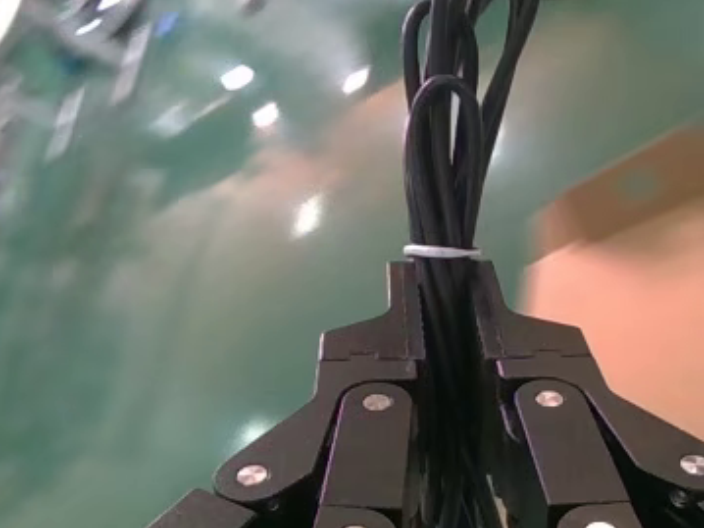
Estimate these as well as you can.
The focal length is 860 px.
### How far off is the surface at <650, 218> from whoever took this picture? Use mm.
478 millimeters.

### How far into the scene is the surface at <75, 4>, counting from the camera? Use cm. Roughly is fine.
360 centimeters.

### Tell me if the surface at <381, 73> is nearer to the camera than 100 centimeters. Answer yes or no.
No.

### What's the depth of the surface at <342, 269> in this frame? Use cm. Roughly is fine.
218 centimeters.

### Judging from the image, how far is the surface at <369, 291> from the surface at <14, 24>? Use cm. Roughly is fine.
226 centimeters.

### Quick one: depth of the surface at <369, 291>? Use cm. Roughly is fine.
205 centimeters.

